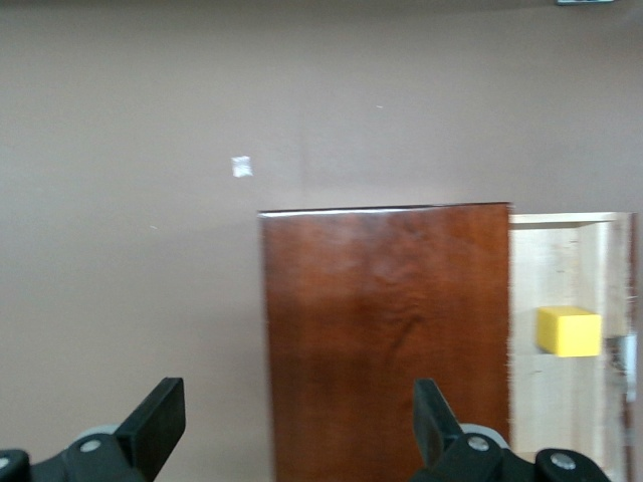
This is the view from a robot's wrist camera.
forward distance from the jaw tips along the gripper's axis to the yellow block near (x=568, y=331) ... 277 millimetres.
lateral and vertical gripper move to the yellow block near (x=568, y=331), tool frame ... 291 millimetres to the right, then 62 millimetres down.
